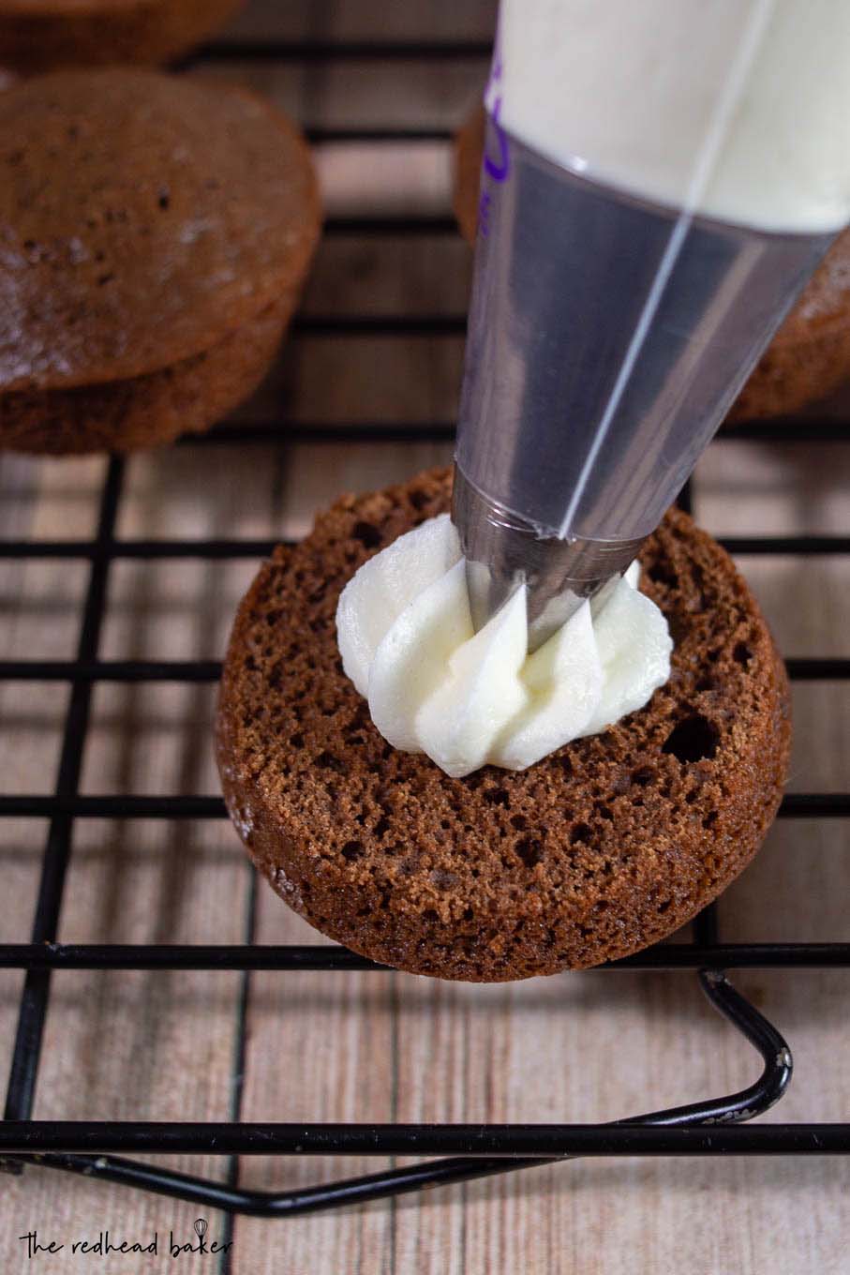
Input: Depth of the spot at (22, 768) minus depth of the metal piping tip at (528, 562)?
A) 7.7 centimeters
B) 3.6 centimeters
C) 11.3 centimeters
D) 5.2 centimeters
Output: A
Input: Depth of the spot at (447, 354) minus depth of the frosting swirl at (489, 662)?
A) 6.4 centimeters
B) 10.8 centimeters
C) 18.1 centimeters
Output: B
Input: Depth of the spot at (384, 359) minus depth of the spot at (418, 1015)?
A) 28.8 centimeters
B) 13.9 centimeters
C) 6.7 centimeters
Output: C
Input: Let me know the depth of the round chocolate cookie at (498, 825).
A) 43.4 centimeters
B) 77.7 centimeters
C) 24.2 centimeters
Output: C
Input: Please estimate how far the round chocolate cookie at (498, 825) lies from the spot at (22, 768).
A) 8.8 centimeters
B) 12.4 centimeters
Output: A
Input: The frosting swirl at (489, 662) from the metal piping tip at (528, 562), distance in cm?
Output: 1.7 centimeters.
